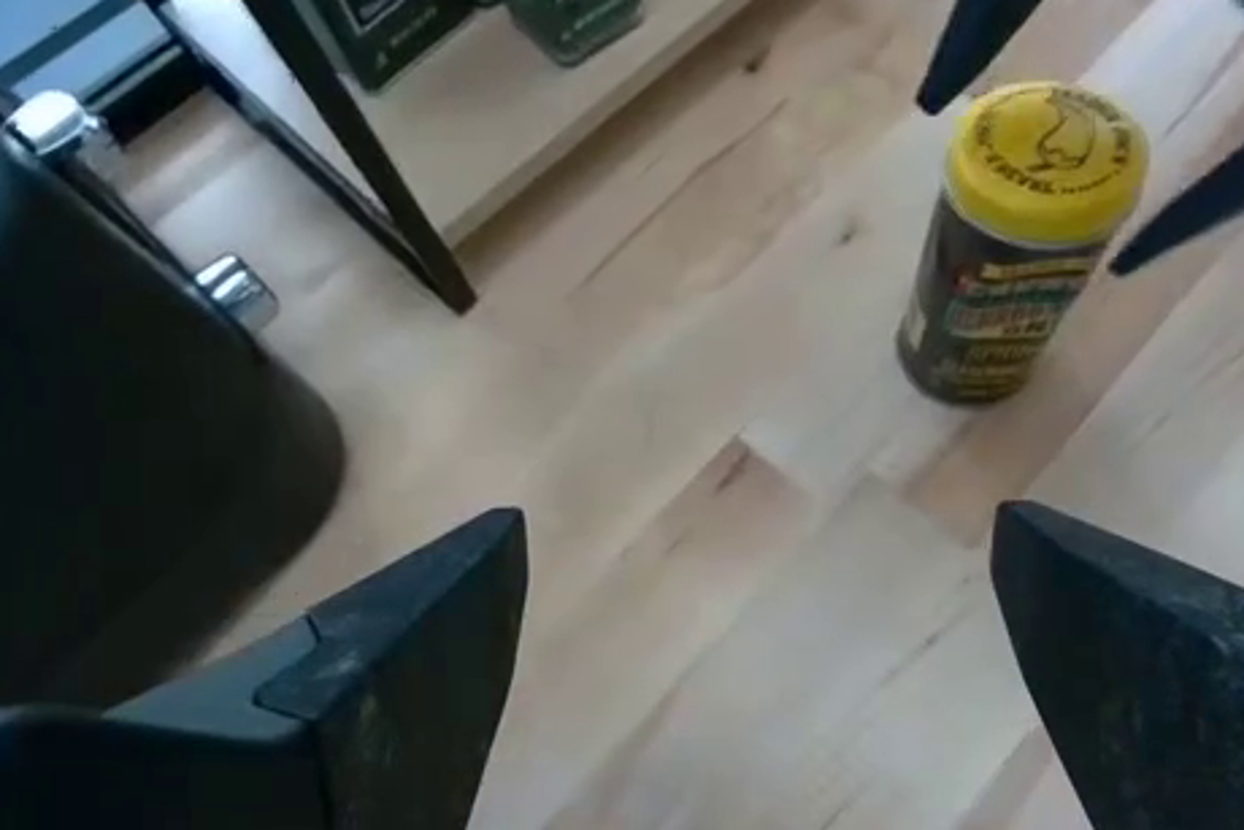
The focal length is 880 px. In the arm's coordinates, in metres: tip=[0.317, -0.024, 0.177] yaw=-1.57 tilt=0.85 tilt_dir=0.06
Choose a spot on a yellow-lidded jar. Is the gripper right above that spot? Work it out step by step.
Yellow-lidded jar: pixel (1050, 147)
Where the gripper would land: (748, 738)
Offset right in the image ≈ 0.082 m
Offset up in the image ≈ 0.124 m
Image right, in the arm's axes = (cos(yaw), sin(yaw)) = (cos(-1.57), sin(-1.57)) = (0.001, -1.000)
Image up, in the arm's axes = (-sin(yaw), cos(yaw)) = (1.000, 0.001)
Move = offset right * image right + offset up * image up = 0.082 * (0.001, -1.000) + 0.124 * (1.000, 0.001) = (0.124, -0.082) m
New position = tip + move = (0.317, -0.024) + (0.124, -0.082) = (0.441, -0.106) m
Length of the move = sqrt(0.124^2 + (-0.082)^2) = 0.149 m
Lined up (within 0.02 m)? 0.149 >= 0.02, so no
